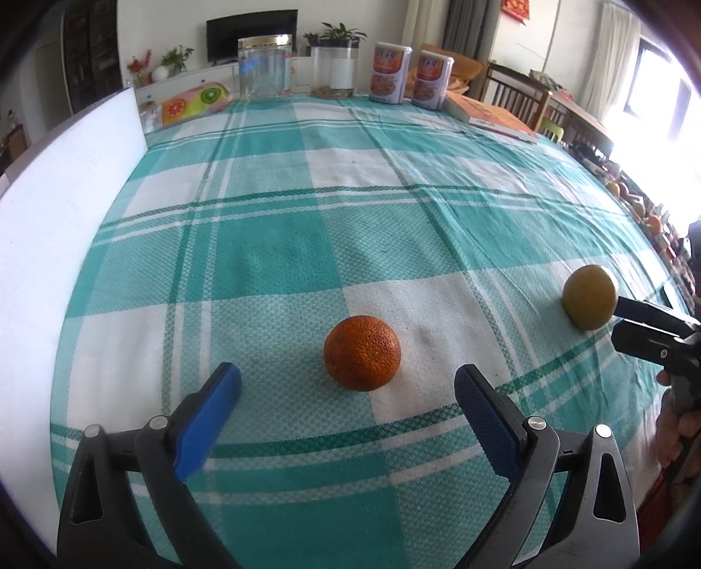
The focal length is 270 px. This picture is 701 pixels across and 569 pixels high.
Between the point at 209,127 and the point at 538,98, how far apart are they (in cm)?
217.1

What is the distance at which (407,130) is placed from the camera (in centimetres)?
31.5

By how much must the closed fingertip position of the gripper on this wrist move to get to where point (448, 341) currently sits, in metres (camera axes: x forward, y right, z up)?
(0.003, 0.053, 0.008)

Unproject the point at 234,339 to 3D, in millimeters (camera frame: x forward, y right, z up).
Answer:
(124, -56, -25)

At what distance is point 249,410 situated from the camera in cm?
10.5

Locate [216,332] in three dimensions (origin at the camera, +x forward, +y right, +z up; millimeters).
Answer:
(125, -66, -22)

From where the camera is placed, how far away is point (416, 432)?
0.10 metres

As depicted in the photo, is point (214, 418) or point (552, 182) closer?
point (214, 418)

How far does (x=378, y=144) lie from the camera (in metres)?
0.27

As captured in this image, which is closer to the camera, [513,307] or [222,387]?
[222,387]

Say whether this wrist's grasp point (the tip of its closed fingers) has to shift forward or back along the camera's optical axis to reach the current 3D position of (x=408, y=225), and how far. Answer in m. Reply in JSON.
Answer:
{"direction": "forward", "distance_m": 0.057}

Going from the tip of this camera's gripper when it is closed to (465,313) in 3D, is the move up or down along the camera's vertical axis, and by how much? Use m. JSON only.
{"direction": "up", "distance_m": 0.021}

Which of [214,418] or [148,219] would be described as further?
[148,219]

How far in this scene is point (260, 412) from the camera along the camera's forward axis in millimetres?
106

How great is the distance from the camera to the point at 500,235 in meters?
0.20

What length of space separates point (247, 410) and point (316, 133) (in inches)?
11.46

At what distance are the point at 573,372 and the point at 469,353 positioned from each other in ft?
0.28

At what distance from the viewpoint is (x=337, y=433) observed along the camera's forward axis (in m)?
0.10

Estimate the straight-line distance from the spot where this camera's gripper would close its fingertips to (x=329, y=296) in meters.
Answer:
0.04

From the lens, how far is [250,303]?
13.7cm

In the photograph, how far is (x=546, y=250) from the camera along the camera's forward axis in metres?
0.20

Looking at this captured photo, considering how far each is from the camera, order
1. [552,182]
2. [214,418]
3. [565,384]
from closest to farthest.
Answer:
[214,418]
[565,384]
[552,182]

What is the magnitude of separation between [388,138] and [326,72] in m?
0.22

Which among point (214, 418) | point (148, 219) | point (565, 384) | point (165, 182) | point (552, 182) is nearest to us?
point (214, 418)

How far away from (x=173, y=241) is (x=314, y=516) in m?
0.18

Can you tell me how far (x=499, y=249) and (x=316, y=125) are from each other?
0.26 meters

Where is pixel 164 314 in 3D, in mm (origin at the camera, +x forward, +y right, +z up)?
(126, -103, -14)
